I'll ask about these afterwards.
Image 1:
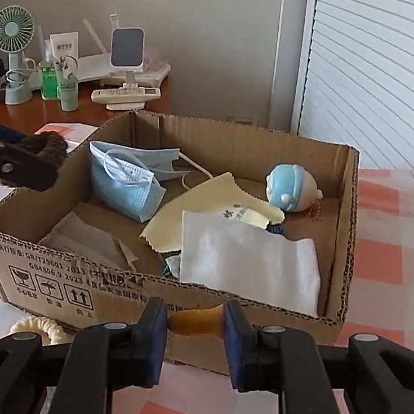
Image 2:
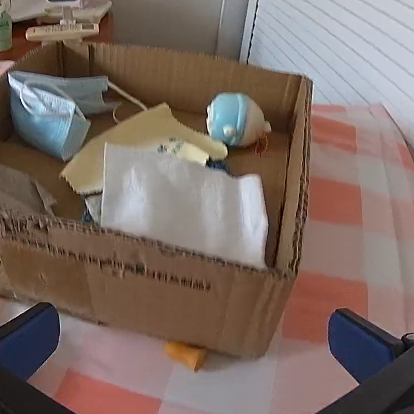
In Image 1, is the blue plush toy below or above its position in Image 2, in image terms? below
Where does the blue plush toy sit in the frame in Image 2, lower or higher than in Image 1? higher
